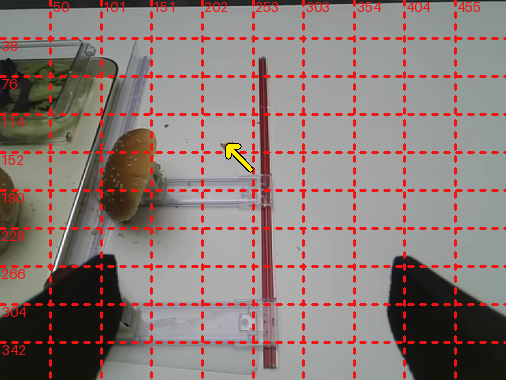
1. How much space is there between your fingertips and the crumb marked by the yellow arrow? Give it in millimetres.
335 millimetres
